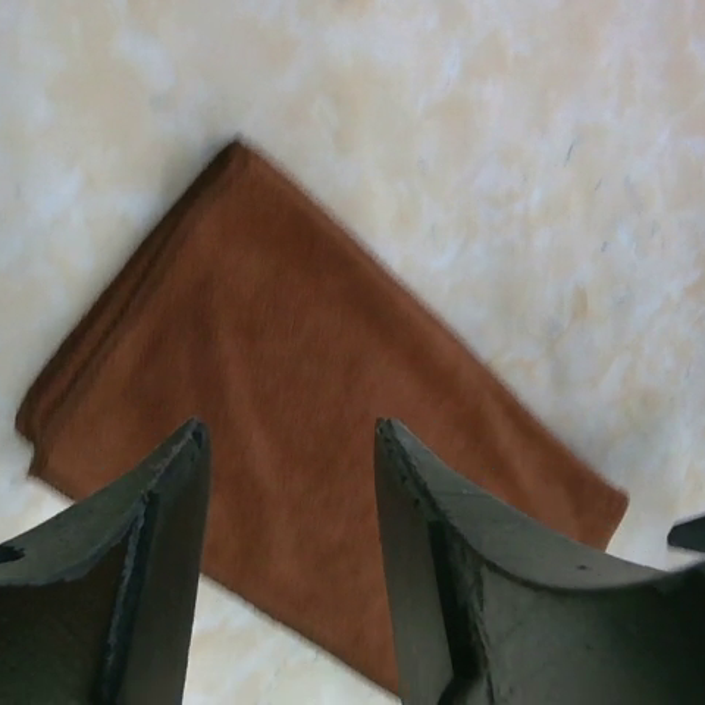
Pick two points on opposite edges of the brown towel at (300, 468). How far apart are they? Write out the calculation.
Actual size ≈ 15.1 cm
Endpoints: (205, 572), (437, 322)
Size in the image = sqrt((437 - 205)^2 + (572 - 322)^2) = 341 px
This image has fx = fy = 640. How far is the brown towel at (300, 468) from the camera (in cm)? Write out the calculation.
Depth = focal length * actual size / size in the image = 640 * 15.1 / 341 = 28.3 cm
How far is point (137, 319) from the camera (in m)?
0.240
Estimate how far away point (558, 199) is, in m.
0.341
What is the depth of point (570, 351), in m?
0.349
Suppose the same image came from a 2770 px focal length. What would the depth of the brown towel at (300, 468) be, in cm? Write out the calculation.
Depth = focal length * actual size / size in the image = 2770 * 15.1 / 341 = 122.7 cm
